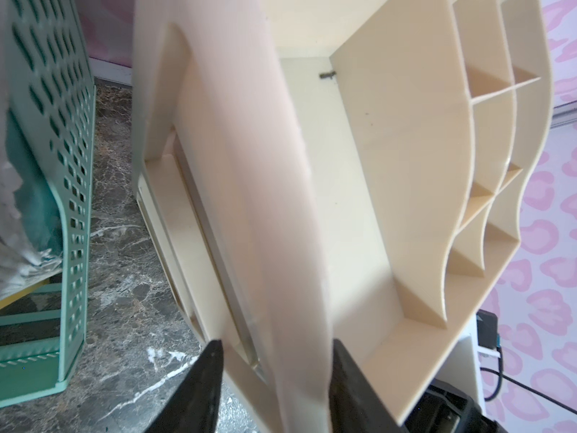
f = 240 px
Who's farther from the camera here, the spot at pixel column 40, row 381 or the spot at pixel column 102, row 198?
spot at pixel column 102, row 198
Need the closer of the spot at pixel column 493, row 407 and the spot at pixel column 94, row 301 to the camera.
spot at pixel column 94, row 301
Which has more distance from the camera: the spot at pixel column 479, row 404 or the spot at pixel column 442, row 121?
spot at pixel column 479, row 404
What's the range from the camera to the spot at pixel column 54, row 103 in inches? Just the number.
5.2
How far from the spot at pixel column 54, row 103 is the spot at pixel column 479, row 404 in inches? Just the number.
14.5
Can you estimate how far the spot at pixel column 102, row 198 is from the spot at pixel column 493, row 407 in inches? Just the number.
37.1
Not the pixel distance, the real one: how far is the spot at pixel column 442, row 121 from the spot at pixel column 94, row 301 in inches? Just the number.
12.6
